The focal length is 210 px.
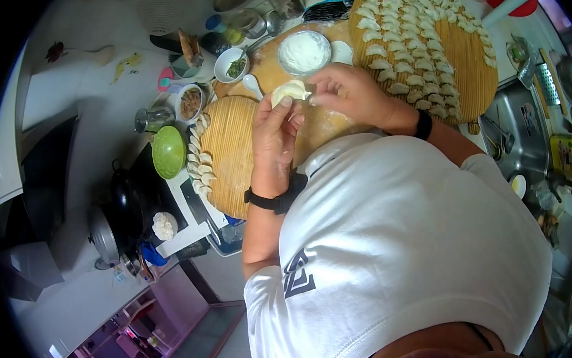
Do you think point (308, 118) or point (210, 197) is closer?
point (308, 118)

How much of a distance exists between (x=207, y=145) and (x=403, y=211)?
2.107 ft

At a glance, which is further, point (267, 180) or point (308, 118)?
point (308, 118)

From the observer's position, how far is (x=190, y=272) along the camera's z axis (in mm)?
2100

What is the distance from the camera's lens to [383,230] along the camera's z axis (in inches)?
6.56

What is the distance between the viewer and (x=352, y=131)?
0.516m

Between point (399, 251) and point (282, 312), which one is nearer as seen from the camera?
point (399, 251)

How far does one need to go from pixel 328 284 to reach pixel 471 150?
0.332 meters

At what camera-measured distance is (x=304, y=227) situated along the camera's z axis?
249 millimetres

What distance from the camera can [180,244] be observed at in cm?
85.5

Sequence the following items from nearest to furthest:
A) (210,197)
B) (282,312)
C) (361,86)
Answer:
(282,312) < (361,86) < (210,197)

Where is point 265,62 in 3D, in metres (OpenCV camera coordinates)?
(-0.070, -0.359, 0.563)

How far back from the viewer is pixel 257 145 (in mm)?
321

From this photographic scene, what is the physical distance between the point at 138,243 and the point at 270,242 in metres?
0.767

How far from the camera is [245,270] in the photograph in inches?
14.58

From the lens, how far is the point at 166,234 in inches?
29.18

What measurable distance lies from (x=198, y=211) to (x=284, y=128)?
586 mm

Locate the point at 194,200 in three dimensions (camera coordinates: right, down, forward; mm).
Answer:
(-373, 82, 770)

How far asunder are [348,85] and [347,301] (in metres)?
0.258

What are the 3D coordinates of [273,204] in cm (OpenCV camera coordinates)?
(-2.2, 4.4, 35.0)

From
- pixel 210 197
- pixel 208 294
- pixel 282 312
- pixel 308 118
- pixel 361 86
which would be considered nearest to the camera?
pixel 282 312

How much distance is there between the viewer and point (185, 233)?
823 millimetres

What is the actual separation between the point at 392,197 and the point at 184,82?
2.306 feet
